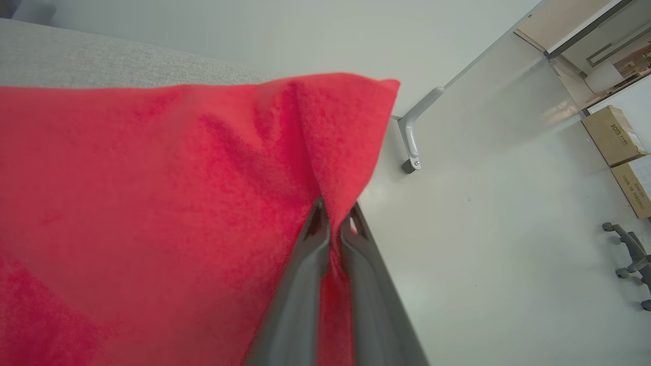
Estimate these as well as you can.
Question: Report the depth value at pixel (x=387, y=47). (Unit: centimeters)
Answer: Approximately 65.9cm.

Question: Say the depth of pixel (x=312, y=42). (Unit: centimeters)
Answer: It's about 60.0cm away.

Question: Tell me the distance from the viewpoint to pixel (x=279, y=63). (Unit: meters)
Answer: Looks like 0.633m.

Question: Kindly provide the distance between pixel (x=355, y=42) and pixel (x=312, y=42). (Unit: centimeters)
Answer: roughly 10.9cm

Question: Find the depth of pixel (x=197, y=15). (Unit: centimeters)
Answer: 48.9cm or so.

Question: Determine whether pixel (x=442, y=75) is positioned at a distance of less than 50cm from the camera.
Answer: no

